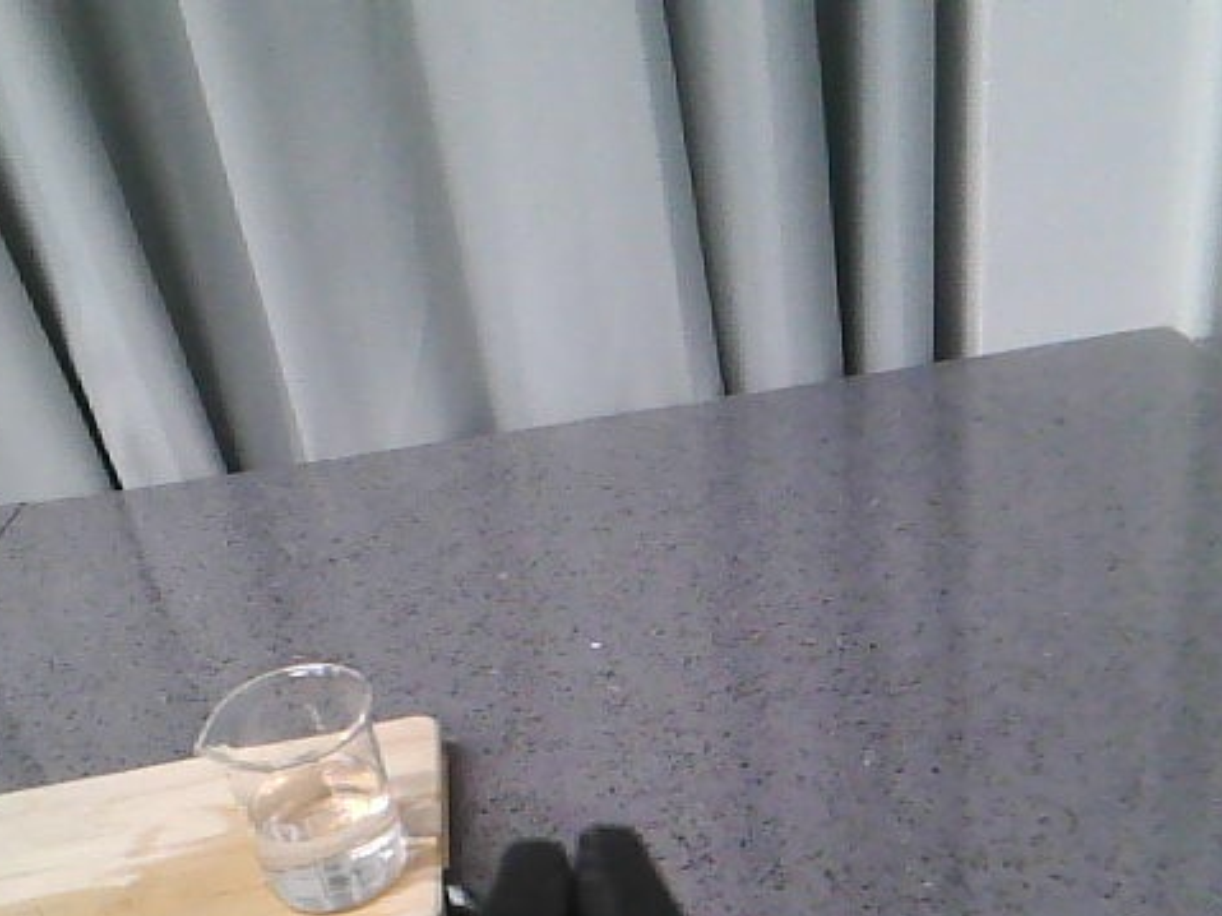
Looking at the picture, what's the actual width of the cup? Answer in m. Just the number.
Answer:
0.041
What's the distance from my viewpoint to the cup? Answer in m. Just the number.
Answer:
0.374
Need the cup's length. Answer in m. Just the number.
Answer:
0.076
